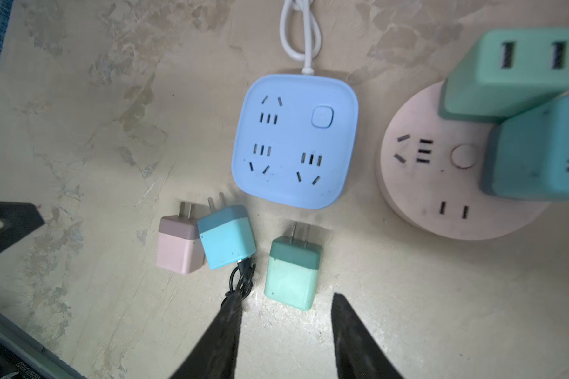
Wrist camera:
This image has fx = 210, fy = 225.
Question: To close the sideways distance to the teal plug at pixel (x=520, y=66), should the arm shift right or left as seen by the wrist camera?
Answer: right

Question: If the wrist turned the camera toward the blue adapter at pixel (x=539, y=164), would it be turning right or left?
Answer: right

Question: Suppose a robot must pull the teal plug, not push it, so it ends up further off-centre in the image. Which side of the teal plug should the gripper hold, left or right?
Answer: right

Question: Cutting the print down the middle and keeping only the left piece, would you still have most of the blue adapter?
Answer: no

